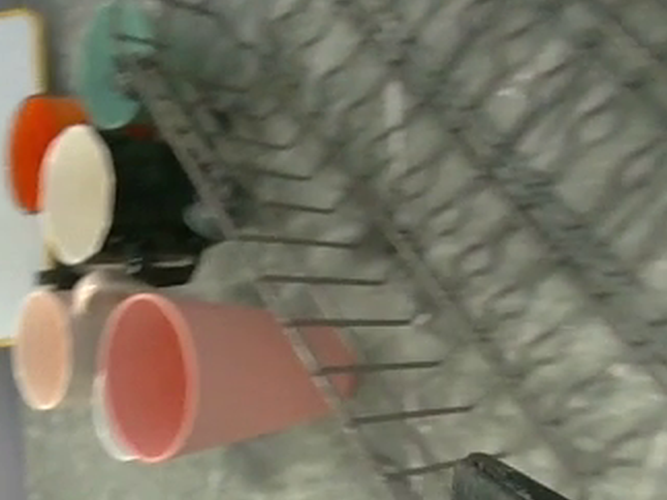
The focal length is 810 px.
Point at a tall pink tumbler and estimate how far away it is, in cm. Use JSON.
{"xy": [205, 375], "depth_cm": 39.3}
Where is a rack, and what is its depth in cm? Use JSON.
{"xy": [544, 137], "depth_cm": 38.0}
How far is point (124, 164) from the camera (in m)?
0.481
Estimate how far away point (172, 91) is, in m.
0.569
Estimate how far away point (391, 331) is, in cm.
45.9
